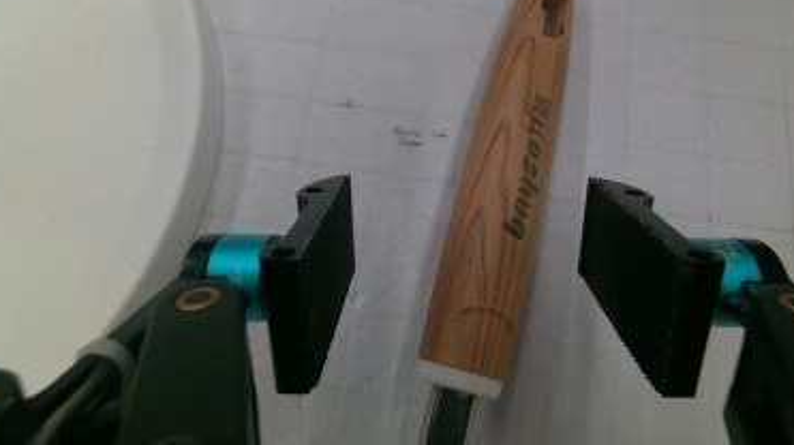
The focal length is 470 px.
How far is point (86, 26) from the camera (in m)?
0.14
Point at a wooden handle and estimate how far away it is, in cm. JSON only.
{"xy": [482, 279], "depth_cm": 10.3}
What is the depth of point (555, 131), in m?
0.12
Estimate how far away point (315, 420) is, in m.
0.12
